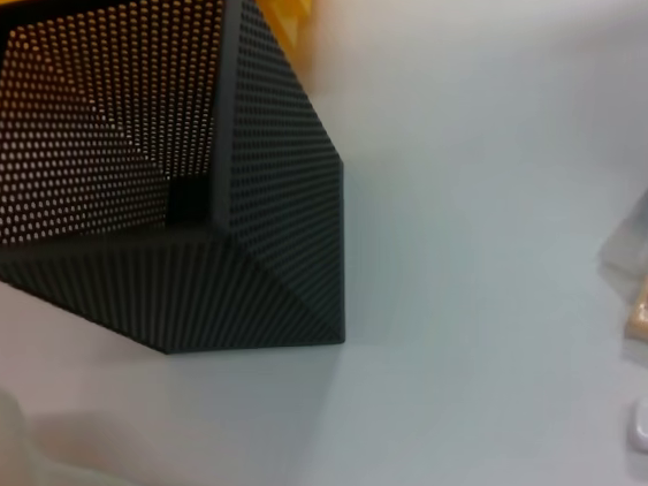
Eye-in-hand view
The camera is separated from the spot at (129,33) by 194mm.
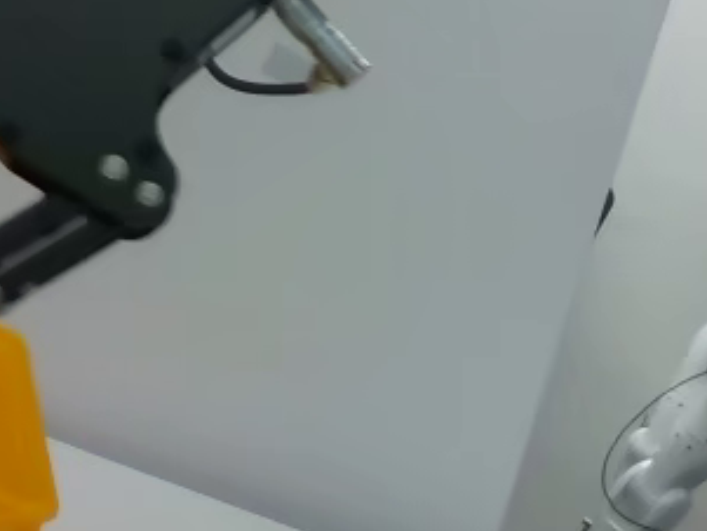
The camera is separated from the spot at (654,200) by 2506mm.
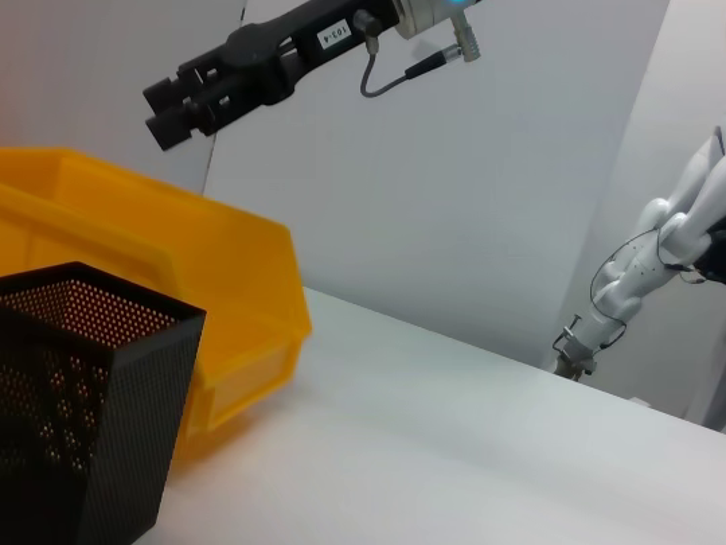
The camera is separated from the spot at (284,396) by 572mm.
